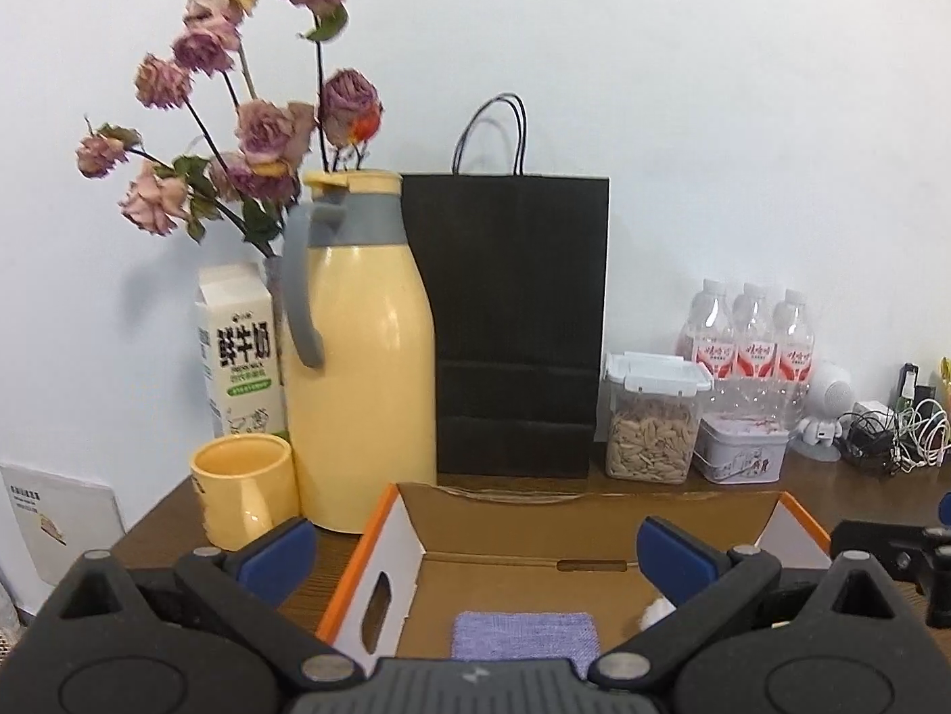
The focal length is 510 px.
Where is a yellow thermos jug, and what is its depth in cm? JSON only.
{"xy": [360, 377], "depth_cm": 39.6}
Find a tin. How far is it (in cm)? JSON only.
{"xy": [741, 453], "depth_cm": 52.2}
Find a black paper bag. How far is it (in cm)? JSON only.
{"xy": [514, 323], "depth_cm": 52.1}
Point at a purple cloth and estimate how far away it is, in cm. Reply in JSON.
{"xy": [524, 635], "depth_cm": 31.0}
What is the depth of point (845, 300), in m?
0.587
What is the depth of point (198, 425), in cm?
69.7
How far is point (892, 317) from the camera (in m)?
0.586
